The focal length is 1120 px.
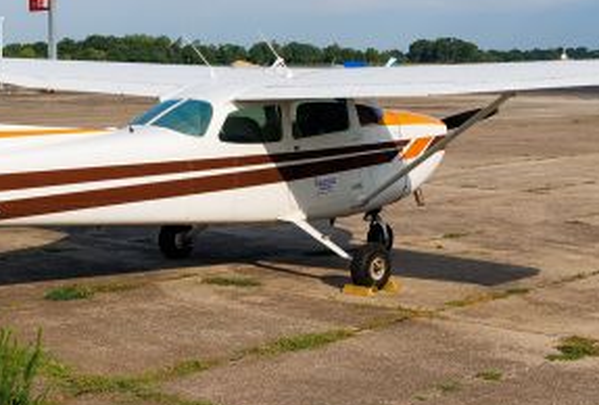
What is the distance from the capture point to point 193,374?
915 cm

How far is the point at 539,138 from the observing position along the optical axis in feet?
114

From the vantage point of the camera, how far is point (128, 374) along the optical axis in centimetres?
915

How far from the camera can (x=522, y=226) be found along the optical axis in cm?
1725

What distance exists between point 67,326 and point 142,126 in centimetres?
238

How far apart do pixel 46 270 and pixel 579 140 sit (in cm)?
2317

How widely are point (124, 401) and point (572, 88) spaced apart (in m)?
5.70

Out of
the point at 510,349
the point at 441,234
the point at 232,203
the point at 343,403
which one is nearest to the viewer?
the point at 343,403

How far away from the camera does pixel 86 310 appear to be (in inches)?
455

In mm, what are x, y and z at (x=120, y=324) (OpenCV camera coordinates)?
(-1737, 1179, 10893)

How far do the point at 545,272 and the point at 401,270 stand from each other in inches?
67.5

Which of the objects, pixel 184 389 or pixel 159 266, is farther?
pixel 159 266

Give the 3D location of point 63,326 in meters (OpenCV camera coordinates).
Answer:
(-2.27, 1.19, 10.83)

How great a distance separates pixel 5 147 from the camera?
1092 centimetres

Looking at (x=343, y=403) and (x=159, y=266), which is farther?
(x=159, y=266)

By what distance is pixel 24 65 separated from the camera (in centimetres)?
1677

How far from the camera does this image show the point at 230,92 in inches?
484

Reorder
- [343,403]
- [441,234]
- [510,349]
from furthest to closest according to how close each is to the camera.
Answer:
1. [441,234]
2. [510,349]
3. [343,403]

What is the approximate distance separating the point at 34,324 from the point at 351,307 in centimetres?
319

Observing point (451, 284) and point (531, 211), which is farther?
point (531, 211)

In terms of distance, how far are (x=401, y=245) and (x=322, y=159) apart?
317 cm

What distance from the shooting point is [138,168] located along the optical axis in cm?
1153

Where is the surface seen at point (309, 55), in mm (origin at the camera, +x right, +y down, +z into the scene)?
(721, -10192, 77394)
